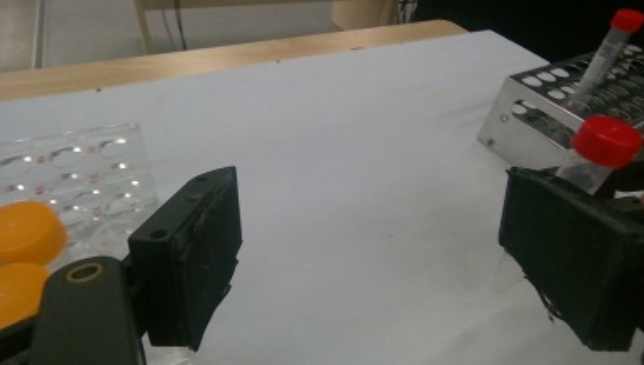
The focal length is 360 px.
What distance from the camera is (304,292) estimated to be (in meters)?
0.24

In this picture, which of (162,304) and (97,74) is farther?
(97,74)

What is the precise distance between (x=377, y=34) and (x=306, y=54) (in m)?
0.15

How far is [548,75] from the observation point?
13.25 inches

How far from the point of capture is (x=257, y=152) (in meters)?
0.33

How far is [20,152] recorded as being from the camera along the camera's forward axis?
0.20m

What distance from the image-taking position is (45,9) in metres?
2.06

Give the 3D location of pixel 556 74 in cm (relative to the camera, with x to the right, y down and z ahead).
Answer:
(22.8, -10.6, 34.3)

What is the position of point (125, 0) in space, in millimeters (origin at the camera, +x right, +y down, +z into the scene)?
(-1204, -1120, 2254)

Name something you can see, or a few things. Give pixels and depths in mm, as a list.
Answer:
- held tube (603, 147): 134 mm

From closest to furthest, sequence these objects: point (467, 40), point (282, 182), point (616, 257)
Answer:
point (616, 257), point (282, 182), point (467, 40)

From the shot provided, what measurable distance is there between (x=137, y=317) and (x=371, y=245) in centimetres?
21.6

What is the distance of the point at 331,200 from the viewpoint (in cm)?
29.7

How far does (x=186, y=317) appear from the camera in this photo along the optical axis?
6.9 centimetres

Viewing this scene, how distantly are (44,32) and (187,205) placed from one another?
238.8 cm

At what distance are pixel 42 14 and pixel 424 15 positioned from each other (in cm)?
203.2

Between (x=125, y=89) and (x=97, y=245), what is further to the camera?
(x=125, y=89)

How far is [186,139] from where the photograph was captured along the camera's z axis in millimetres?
334
